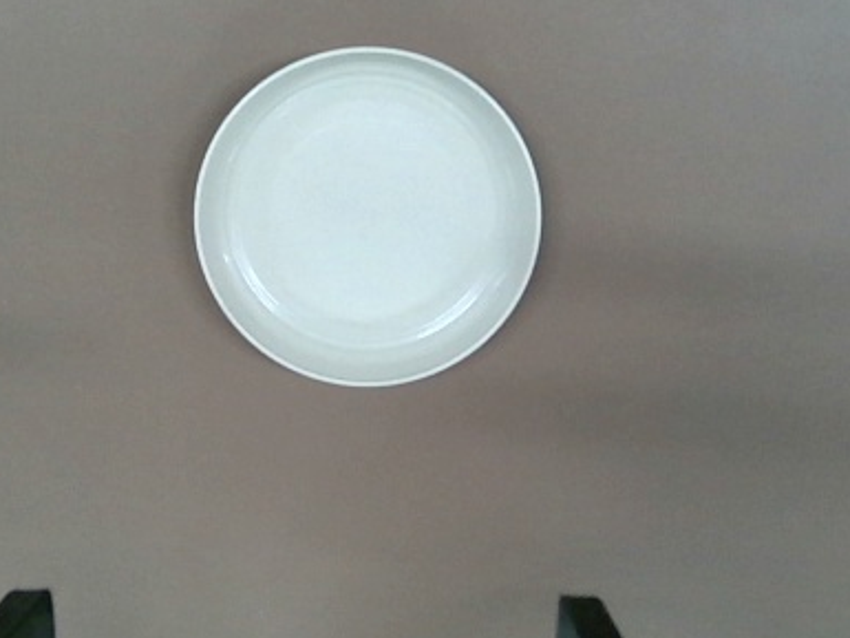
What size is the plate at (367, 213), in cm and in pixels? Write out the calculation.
Physical size ≈ 19.8 cm
Opposite edges: (195, 216), (539, 216)
Apparent size = 539 - 195 = 344 px
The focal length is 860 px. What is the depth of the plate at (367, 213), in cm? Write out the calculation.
Depth = focal length · physical size / apparent size = 860 · 19.8 / 344 = 49.5 cm
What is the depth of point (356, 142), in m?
0.49
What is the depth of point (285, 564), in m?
0.59
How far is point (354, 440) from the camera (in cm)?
55.8
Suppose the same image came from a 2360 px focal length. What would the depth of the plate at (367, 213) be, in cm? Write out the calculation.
Depth = focal length · physical size / apparent size = 2360 · 19.8 / 344 = 135.8 cm
